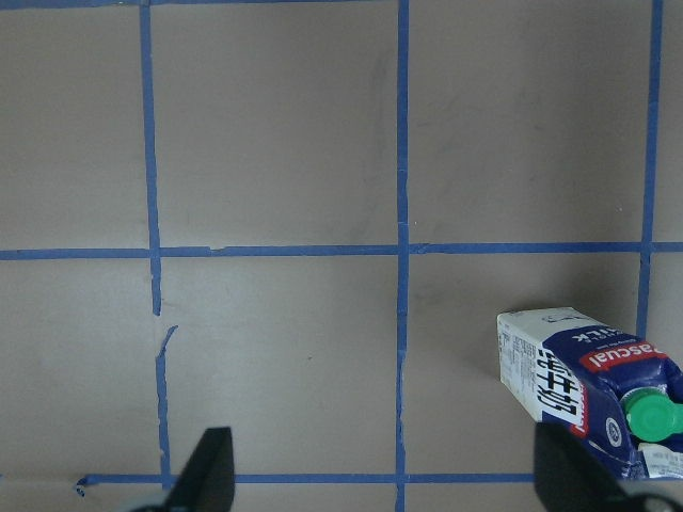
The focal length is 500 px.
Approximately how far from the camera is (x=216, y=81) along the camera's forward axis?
1.544 ft

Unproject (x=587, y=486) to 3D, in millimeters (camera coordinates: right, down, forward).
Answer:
(55, 53, 113)

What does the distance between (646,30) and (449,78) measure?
188 mm

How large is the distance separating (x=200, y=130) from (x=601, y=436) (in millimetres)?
419

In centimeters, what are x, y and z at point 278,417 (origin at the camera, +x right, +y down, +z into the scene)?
(-6.7, 16.6, 51.0)

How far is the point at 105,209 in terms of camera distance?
0.49 meters

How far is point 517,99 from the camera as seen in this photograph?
0.47m

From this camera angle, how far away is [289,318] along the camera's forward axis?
0.50 meters

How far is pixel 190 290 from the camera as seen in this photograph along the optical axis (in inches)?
19.50

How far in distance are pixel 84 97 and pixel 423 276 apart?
369 mm

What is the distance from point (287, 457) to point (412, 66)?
40.9 cm

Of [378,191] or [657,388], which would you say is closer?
[657,388]

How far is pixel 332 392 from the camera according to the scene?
0.51m

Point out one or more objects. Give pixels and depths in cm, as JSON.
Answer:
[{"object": "milk", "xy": [588, 390], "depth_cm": 33.9}]

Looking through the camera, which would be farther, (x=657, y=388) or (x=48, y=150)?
(x=48, y=150)

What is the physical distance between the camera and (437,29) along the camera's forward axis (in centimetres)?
46.2

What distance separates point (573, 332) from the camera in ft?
1.24
